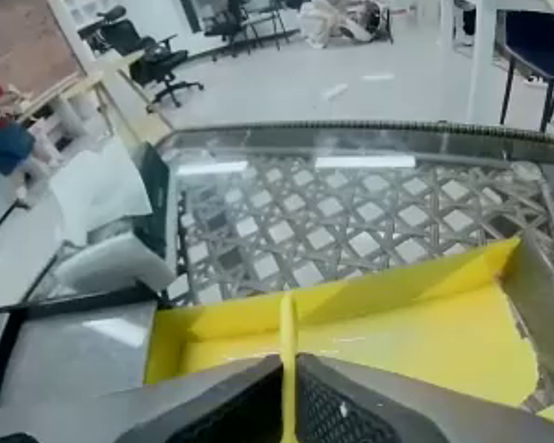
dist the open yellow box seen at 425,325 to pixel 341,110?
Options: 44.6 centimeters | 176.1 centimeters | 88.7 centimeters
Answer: 176.1 centimeters
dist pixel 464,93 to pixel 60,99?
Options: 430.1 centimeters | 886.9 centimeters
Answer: 430.1 centimeters
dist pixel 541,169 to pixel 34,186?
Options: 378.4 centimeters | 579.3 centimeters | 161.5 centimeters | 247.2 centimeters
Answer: 378.4 centimeters
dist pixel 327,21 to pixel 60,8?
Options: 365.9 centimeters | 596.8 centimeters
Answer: 365.9 centimeters
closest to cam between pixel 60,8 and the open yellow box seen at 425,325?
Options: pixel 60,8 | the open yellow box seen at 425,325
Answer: the open yellow box seen at 425,325
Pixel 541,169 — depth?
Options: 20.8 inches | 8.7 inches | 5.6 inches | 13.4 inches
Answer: 8.7 inches
